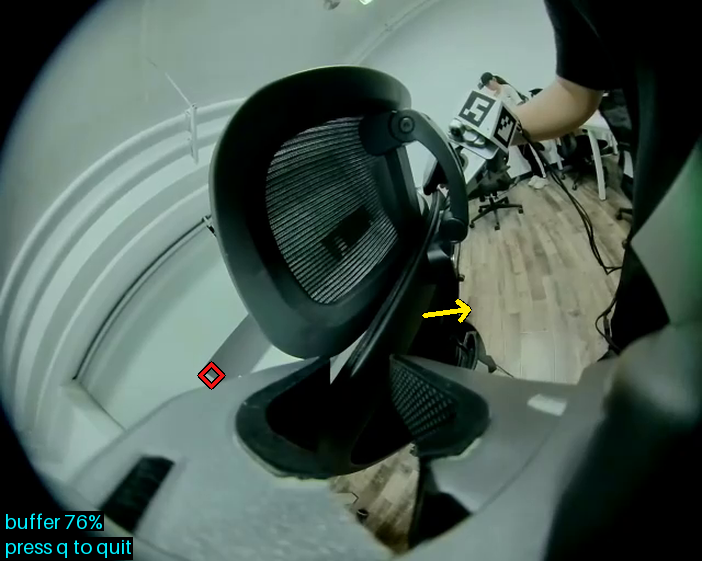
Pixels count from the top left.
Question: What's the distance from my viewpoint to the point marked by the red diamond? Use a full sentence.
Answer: Judging by eye, the point marked by the red diamond is 739 mm from the camera.

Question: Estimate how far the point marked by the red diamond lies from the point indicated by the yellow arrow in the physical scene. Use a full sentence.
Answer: Going straight from the point indicated by the yellow arrow to the point marked by the red diamond covers 1829 mm.

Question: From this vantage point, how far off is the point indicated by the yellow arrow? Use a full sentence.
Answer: The distance between the lens and the point indicated by the yellow arrow is 1115 mm.

